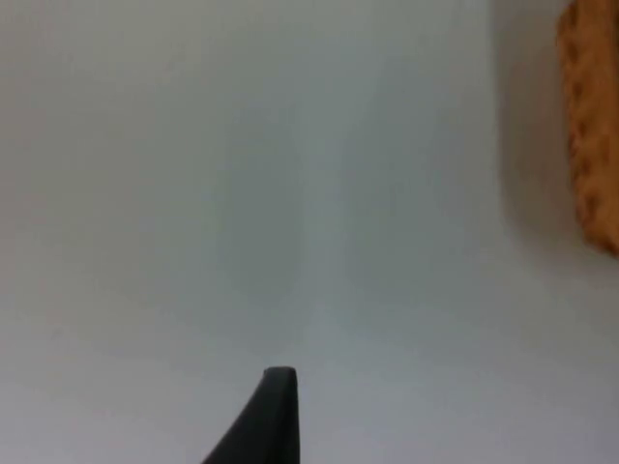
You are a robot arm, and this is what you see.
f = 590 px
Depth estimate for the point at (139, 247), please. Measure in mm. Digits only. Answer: 294
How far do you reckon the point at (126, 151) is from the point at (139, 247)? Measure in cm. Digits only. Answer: 4.9
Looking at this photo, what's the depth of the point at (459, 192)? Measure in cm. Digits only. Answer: 33.1
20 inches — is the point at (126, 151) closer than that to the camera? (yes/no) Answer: Yes
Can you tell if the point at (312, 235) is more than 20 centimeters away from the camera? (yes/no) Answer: Yes
